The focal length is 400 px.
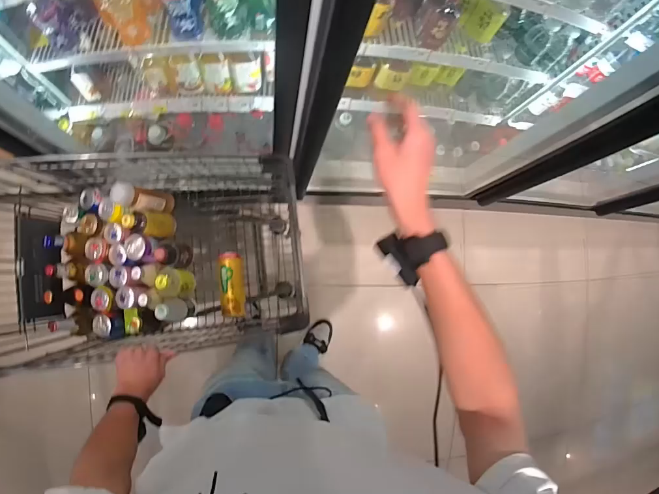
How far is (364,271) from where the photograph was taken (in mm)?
1522

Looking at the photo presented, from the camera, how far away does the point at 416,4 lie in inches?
28.22

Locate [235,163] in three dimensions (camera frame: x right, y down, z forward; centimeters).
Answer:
(-36.8, -33.1, 153.3)

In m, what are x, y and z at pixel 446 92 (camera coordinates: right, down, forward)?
(0.338, -0.424, 1.033)

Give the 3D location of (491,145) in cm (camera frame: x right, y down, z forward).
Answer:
(52.8, -31.8, 118.6)

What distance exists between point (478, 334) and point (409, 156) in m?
0.209

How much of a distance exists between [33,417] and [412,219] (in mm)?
1763

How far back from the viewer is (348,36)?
421mm

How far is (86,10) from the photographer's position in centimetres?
64.7

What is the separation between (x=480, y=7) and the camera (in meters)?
0.703

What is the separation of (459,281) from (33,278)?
2.922 ft

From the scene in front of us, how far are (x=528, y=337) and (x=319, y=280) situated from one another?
1.008 meters

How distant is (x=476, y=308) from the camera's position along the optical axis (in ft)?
1.350

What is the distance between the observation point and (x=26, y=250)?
75.7 cm

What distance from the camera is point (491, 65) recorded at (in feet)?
2.627

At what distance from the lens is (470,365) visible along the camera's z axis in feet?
1.302

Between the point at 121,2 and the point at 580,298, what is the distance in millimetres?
2080
